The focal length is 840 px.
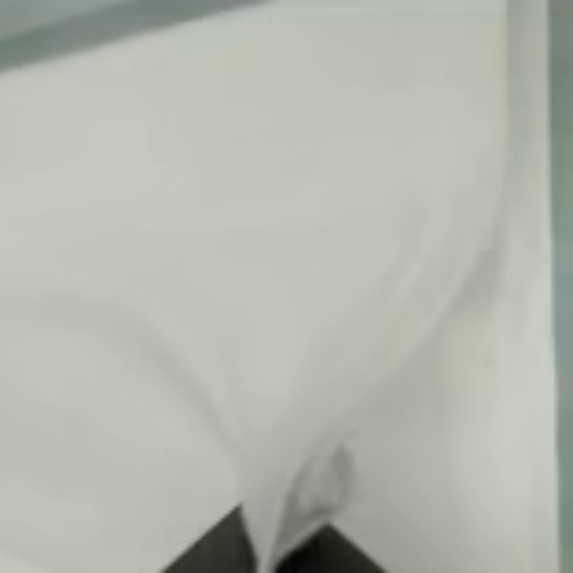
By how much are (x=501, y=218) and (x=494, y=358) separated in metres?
0.04

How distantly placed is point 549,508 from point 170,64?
15.6cm

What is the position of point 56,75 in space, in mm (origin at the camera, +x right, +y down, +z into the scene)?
(-69, -64, 258)

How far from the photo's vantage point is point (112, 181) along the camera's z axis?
26.1cm

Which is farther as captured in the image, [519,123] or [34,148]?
[34,148]

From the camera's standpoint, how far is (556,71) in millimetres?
179

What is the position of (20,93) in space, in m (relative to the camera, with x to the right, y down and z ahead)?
(-0.084, -0.061, 0.269)

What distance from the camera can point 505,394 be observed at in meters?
0.21

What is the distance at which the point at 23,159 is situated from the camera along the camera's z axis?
278mm

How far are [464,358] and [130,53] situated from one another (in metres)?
0.12

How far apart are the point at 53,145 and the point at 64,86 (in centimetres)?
2.0

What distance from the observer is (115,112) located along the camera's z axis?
251mm

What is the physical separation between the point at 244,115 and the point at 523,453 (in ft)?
0.38

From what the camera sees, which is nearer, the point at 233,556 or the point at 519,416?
the point at 233,556

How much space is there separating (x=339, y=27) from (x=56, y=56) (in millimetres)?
94

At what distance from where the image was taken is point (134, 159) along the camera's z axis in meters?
0.25

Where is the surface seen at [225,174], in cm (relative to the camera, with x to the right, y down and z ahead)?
(-1.7, -3.1, 24.0)

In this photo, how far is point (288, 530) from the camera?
169mm

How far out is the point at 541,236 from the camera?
194mm

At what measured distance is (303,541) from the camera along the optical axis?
16.1 cm
